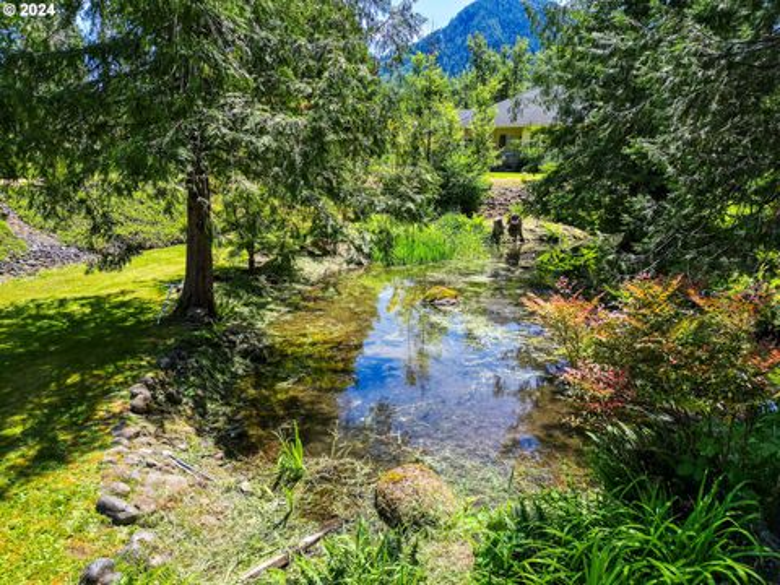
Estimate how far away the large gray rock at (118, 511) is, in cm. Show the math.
Edge pixels: (97, 499), (136, 521)
True size ≈ 37.0 cm
Size in pixels = √((136 − 97)² + (521 − 499)²) = 45 px
Focal length ≈ 500 px
Distance from the camera = focal length × true size / size in pixels = 500 × 37.0 / 45 = 411.1 cm
